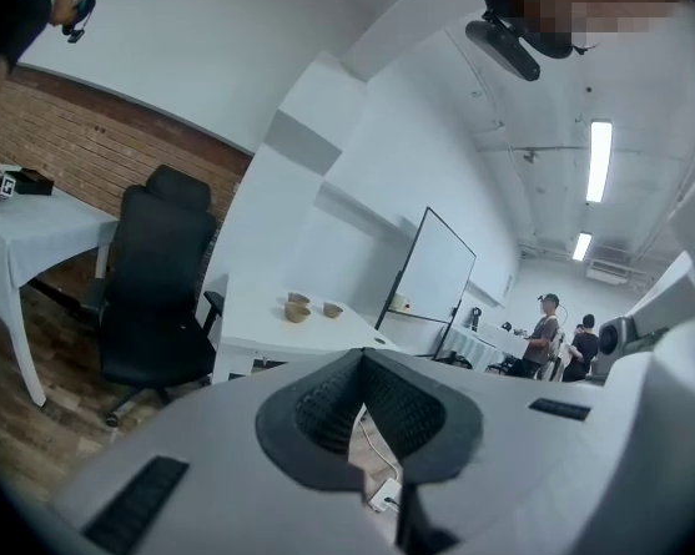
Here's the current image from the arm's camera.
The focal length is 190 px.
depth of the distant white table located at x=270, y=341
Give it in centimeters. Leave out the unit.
54.9
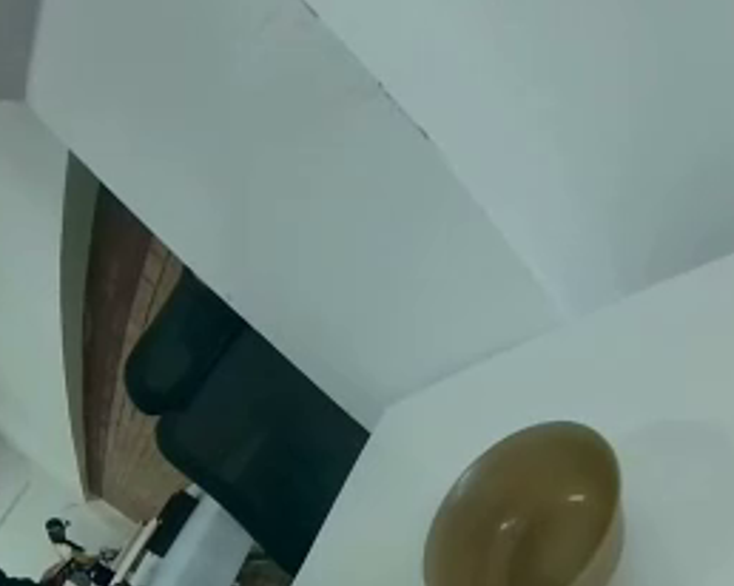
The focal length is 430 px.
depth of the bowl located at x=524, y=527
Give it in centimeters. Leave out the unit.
20.3
